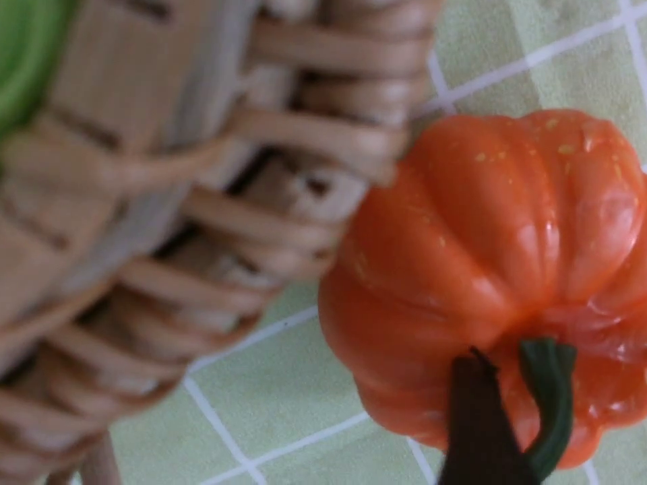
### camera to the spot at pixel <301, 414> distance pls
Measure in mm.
Its depth is about 186mm.

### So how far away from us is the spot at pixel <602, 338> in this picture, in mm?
That's 126mm.

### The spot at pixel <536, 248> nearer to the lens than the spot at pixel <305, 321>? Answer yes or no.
Yes

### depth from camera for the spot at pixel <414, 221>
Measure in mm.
119mm or so.

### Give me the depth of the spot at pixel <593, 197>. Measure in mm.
The spot at pixel <593, 197> sits about 115mm away.

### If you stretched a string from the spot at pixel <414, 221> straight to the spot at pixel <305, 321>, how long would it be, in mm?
My estimate is 66mm.

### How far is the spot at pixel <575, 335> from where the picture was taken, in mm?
Depth: 126mm.

